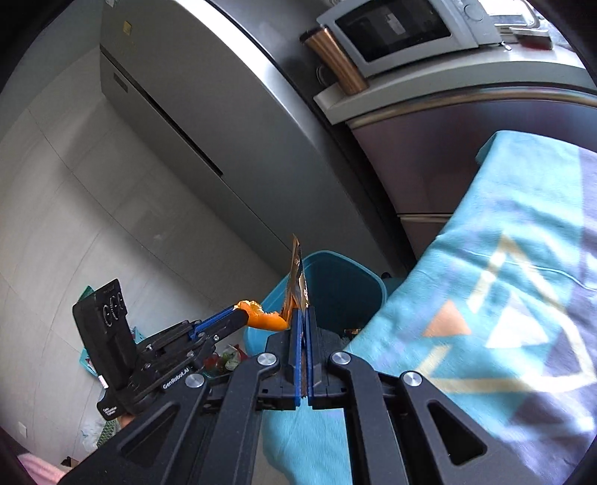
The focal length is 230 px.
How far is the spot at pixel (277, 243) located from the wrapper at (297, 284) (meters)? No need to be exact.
0.97 m
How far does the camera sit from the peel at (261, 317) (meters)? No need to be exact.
0.22 m
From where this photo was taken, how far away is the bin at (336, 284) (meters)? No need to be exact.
0.39 m
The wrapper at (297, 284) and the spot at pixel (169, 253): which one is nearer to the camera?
The wrapper at (297, 284)
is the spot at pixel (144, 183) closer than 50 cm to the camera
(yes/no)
No
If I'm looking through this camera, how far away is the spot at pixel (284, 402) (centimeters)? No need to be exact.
7 cm
